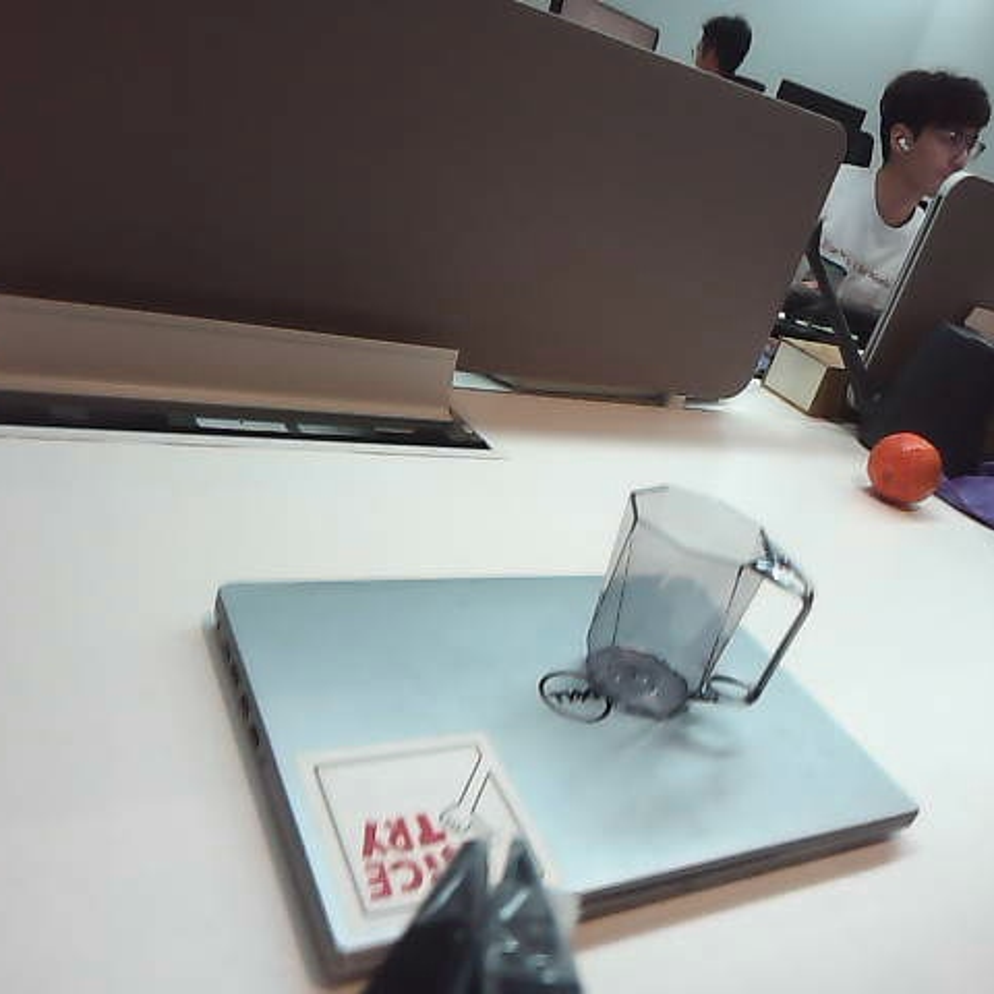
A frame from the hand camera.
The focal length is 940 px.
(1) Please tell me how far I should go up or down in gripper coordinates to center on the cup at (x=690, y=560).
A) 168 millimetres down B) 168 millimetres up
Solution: A) 168 millimetres down
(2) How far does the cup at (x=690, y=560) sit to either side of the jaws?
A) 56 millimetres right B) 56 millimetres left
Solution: A) 56 millimetres right
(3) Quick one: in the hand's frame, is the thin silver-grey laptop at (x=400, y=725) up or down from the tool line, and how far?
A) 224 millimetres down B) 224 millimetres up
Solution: A) 224 millimetres down
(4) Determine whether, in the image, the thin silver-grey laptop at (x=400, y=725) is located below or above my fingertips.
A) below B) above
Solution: B) above
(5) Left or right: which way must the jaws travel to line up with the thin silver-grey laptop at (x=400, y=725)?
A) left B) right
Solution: A) left
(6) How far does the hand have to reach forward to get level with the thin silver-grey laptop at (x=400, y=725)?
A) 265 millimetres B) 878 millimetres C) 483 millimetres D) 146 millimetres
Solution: A) 265 millimetres
